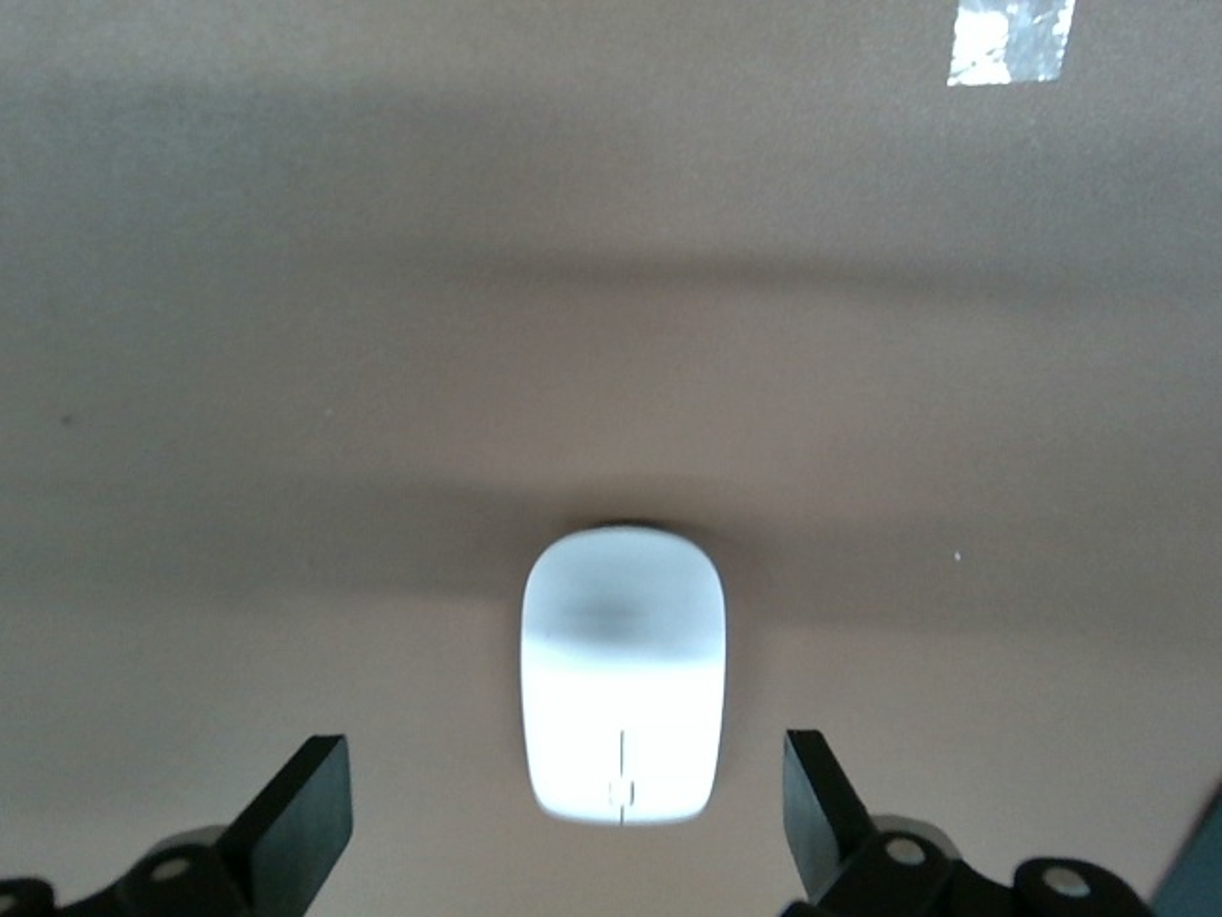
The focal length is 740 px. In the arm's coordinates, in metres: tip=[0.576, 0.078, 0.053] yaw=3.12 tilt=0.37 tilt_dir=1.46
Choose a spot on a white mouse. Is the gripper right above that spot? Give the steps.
White mouse: pixel (625, 602)
Where the gripper would land: (584, 618)
Offset right in the picture ≈ 0.011 m
Offset up in the picture ≈ 0.003 m
Picture right, in the arm's axes = (cos(yaw), sin(yaw)) = (cos(3.12), sin(3.12)) = (-1.000, 0.022)
Picture up, in the arm's axes = (-sin(yaw), cos(yaw)) = (-0.022, -1.000)
Move = offset right · picture right + offset up · picture up = 0.011 · (-1.000, 0.022) + 0.003 · (-0.022, -1.000) = (-0.011, -0.003) m
Target = tip + move = (0.576, 0.078) + (-0.011, -0.003) = (0.565, 0.075) m
Distance to move = √((-0.011)² + (-0.003)²) = 0.011 m
Lined up (within 0.02 m)? 0.011 < 0.02, so yes
